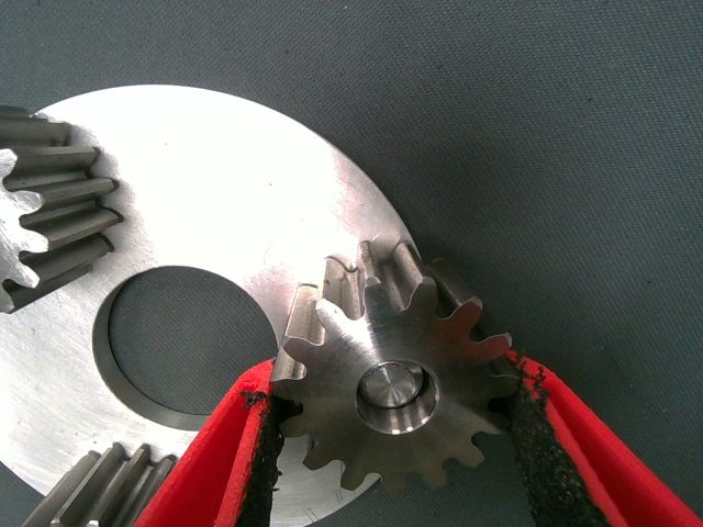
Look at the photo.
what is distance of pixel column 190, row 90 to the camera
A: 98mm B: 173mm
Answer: A
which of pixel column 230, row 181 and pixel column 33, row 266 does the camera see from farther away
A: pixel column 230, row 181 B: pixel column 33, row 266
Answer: A
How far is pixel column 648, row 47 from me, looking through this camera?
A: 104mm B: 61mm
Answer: A
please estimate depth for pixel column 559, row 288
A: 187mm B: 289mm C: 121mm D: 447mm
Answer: C
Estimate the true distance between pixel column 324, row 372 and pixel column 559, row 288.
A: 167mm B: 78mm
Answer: B
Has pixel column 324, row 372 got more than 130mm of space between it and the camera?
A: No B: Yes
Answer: A
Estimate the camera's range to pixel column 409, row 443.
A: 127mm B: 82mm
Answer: B
